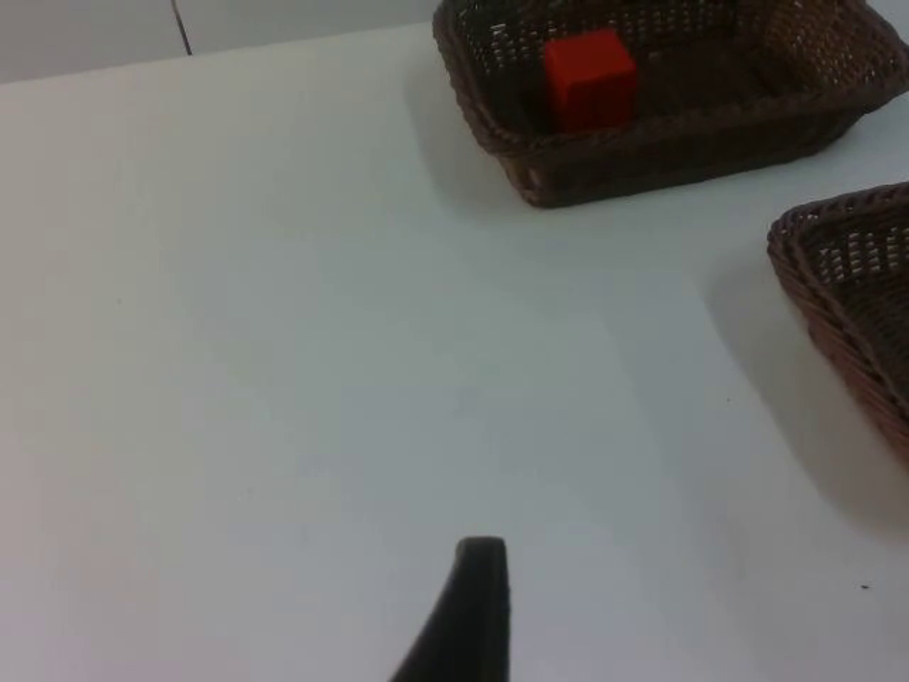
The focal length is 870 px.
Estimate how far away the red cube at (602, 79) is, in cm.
56.4
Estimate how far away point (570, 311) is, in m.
0.530
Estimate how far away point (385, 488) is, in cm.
45.8
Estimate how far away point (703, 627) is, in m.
0.403
